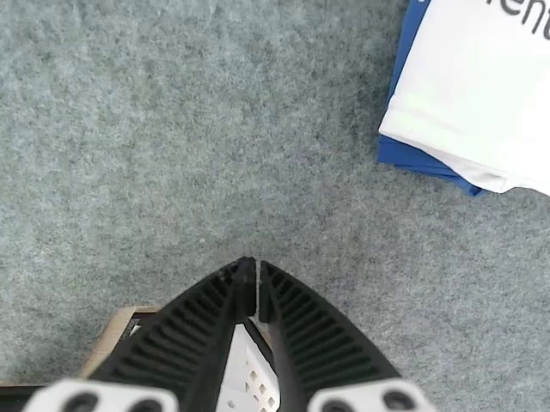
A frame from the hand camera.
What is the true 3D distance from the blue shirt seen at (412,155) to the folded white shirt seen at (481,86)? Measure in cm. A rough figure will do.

approximately 4 centimetres

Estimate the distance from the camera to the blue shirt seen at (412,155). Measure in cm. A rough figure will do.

approximately 19 centimetres

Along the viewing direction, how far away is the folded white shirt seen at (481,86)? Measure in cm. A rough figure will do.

approximately 17 centimetres

